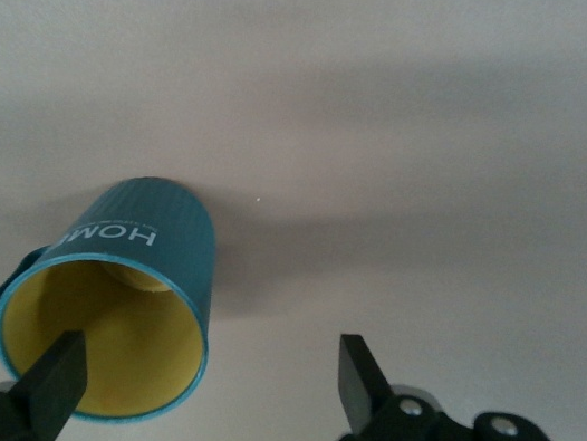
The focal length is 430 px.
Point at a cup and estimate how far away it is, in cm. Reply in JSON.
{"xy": [126, 276], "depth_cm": 26.4}
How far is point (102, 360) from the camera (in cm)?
21.5
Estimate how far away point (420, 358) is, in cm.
28.7
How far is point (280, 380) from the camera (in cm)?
29.3
